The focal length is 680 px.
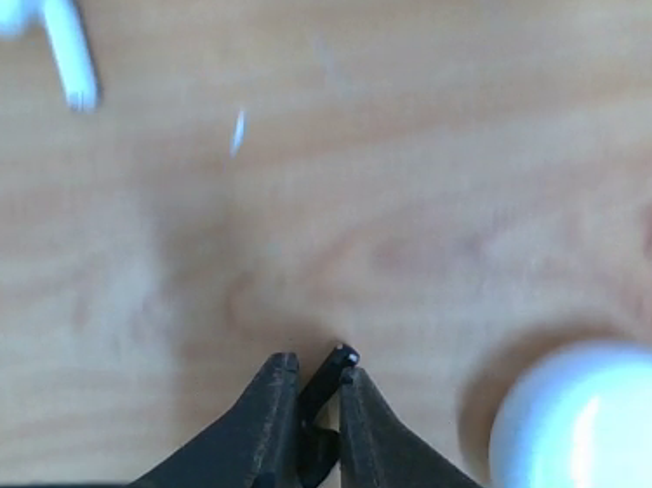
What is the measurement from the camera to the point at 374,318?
0.15 metres

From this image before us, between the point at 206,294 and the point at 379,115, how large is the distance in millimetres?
53

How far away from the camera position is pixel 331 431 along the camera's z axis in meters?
0.15

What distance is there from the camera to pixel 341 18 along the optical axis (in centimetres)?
14.3

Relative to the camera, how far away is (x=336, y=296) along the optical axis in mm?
150

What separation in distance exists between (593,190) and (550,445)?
0.06 metres

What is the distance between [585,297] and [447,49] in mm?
63

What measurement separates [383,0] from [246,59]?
1.21 inches

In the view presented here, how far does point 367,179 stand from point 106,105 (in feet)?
0.18

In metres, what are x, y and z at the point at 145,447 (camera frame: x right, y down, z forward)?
(-0.041, 0.046, 0.150)

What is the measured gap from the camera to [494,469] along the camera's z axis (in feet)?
0.47

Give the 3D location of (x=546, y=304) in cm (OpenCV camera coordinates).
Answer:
(5.0, 1.4, 15.4)

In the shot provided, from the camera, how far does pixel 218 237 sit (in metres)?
0.15

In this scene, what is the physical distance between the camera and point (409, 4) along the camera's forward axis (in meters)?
0.14

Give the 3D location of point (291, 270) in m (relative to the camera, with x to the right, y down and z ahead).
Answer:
(-0.008, 0.006, 0.148)

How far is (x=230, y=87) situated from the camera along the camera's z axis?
0.467 ft

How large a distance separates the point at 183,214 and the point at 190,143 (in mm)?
15

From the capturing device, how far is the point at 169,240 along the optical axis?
14.5 cm
